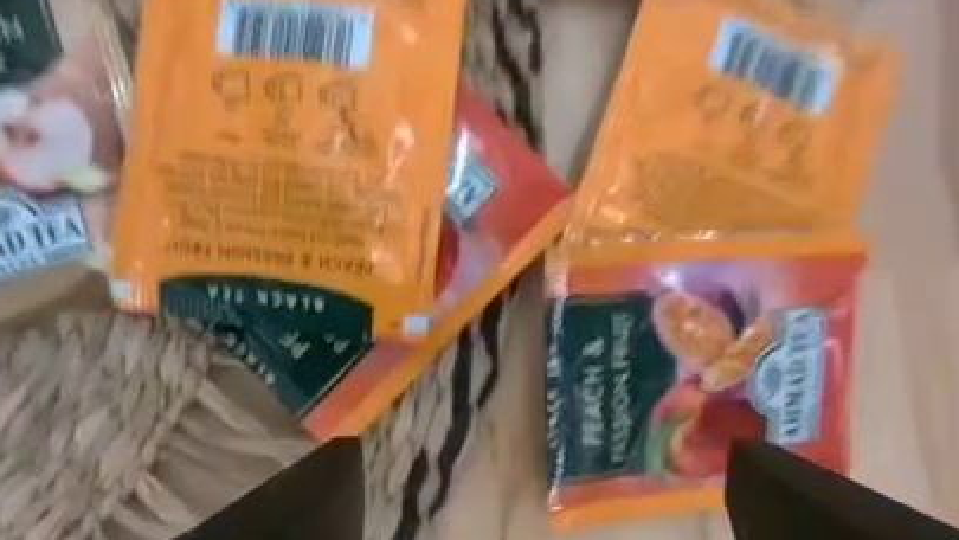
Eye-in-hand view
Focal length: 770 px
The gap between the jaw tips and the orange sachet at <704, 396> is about 8 centimetres.
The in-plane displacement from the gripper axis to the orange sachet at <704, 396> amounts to 4 centimetres to the right and 2 centimetres down.
